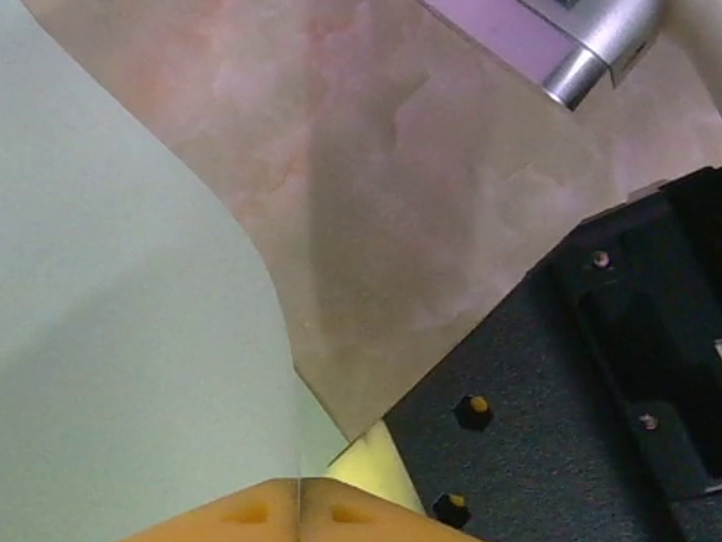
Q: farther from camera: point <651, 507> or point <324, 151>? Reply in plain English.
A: Checking point <651, 507> against point <324, 151>, the farther from the camera turns out to be point <324, 151>.
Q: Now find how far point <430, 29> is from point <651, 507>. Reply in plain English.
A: The estimated distance from point <430, 29> to point <651, 507> is 0.148 m.
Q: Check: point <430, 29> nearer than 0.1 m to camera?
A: No.
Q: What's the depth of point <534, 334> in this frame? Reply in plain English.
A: The z-distance from the camera to point <534, 334> is 0.110 m.
